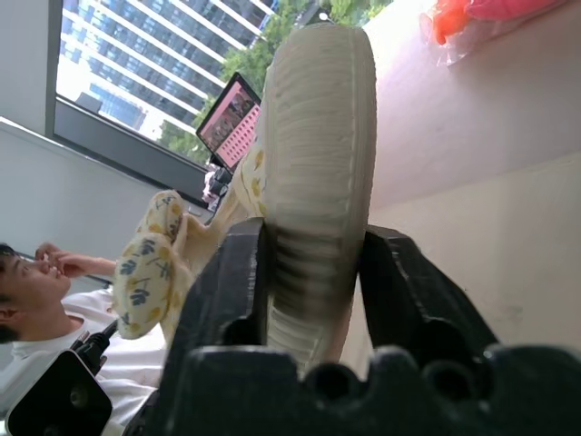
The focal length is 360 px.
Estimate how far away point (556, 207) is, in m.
0.21
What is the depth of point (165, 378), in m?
0.06
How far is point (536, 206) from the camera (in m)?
0.22
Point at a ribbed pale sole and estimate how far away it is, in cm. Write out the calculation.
Position in the image: (320, 90)
Opposite edges: (265, 197), (369, 197)
Size in the image = 369 - 265 = 104 px
Physical size ≈ 2.7 cm
Depth = focal length * physical size / size in the image = 360 * 2.7 / 104 = 9.3 cm
